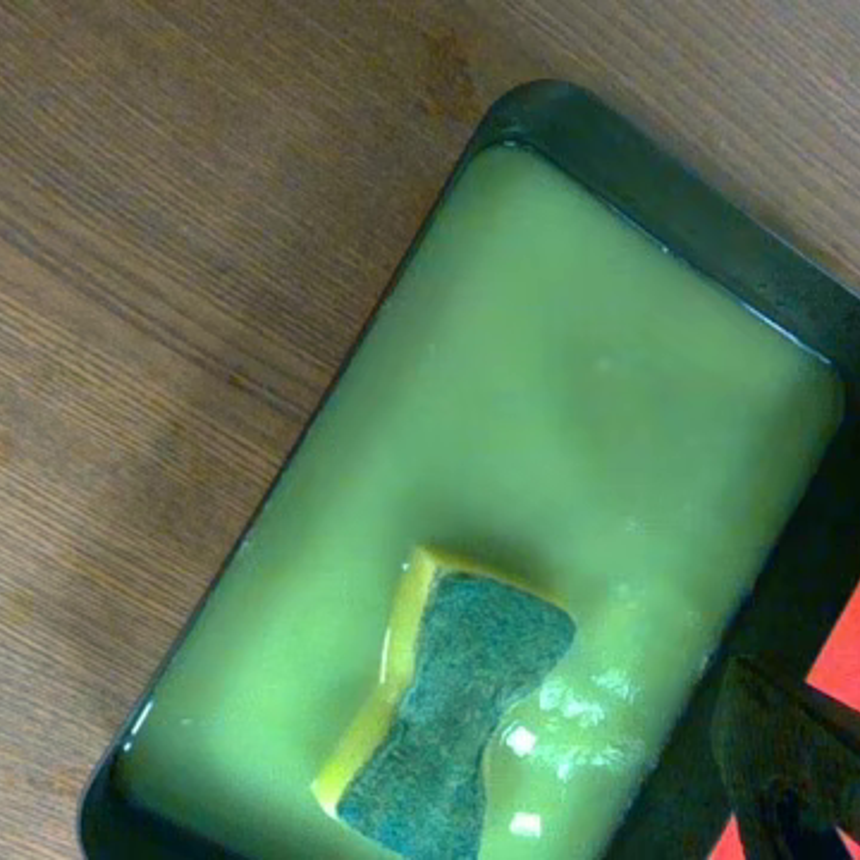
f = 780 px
the sponge at pixel (x=478, y=636) offset from gripper (L/R) (centimetres; use signs: + is right):
4
finger alignment to the dark green tray at pixel (x=548, y=118) (centimetres; positive means right and up):
[7, 5]
fingertips to the sponge at pixel (x=478, y=636) along approach axis (centimetres):
12
